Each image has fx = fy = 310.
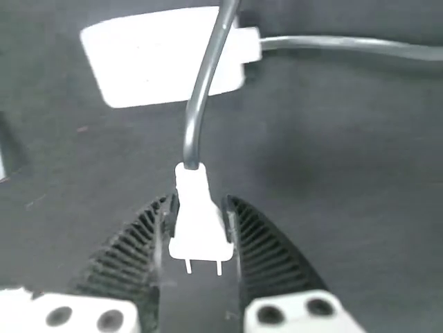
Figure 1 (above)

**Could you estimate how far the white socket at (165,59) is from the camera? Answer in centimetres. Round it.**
Along the camera's viewing axis, the white socket at (165,59) is 12 cm out.

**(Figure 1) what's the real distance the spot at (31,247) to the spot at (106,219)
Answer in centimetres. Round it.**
The segment joining the spot at (31,247) and the spot at (106,219) has a length of 6 cm.

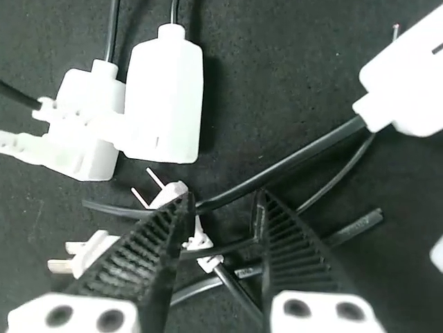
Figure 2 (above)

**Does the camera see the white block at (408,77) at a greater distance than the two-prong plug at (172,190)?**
Nope

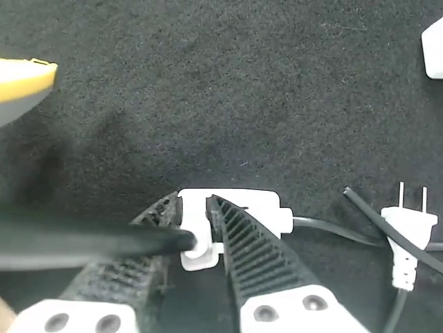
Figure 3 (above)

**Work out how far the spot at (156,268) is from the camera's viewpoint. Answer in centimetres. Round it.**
The spot at (156,268) has a depth from the camera of 9 cm.

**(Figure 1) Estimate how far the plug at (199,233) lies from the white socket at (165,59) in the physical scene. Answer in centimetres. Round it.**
The segment joining the white socket at (165,59) and the plug at (199,233) has a length of 7 cm.

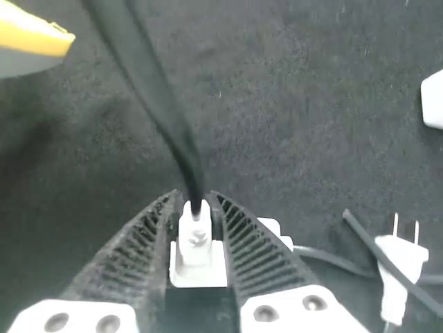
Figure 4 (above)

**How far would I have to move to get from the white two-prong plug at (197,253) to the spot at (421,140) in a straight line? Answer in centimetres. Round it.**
Between the white two-prong plug at (197,253) and the spot at (421,140), the distance is 15 cm.

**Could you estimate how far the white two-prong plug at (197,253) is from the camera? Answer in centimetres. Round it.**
The white two-prong plug at (197,253) has a depth from the camera of 12 cm.

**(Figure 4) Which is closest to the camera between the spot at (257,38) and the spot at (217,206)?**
In the depth comparison of the spot at (257,38) and the spot at (217,206), the closer one is the spot at (217,206).

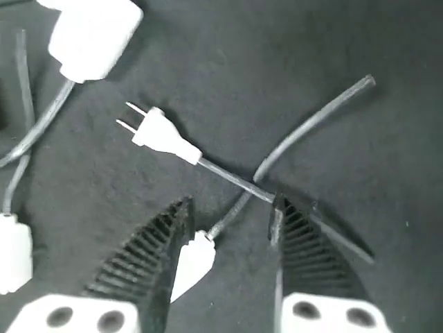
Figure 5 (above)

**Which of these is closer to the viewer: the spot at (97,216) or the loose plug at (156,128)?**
Comparing the spot at (97,216) and the loose plug at (156,128), the smaller distance from the camera belongs to the loose plug at (156,128).

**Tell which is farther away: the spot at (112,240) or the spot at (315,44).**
Measured from the camera, the farther of the spot at (112,240) and the spot at (315,44) is the spot at (112,240).

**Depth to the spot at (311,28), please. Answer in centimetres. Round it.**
The camera sees the spot at (311,28) at a depth of 17 cm.

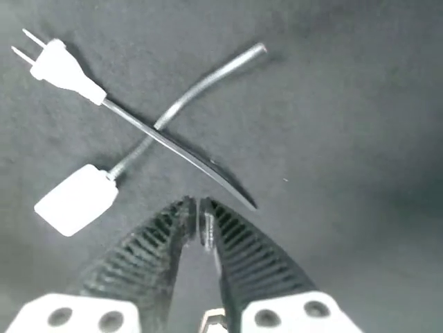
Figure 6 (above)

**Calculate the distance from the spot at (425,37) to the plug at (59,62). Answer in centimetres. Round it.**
A string stretched from the spot at (425,37) to the plug at (59,62) would measure 21 cm.

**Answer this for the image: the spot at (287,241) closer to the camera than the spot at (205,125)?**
Nope

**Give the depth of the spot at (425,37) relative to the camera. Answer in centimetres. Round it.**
The camera's distance to the spot at (425,37) comes out to 17 cm.

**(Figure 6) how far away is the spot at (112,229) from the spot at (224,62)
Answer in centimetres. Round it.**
The actual distance between the spot at (224,62) and the spot at (112,229) is close to 15 cm.

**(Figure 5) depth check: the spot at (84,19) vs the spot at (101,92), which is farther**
Of the spot at (84,19) and the spot at (101,92), the more remote from the camera is the spot at (101,92).

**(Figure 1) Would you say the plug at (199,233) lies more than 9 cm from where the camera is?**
Yep

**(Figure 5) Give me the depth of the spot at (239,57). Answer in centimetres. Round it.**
The camera's distance to the spot at (239,57) comes out to 18 cm.

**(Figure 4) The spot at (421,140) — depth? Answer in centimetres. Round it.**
The image puts the spot at (421,140) at a depth of 19 cm.

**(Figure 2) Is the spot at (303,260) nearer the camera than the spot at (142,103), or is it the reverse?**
Between the spot at (303,260) and the spot at (142,103), the one that comes first in depth is the spot at (303,260).

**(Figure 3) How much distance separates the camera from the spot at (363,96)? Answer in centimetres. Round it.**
The spot at (363,96) sits 18 cm from the camera.

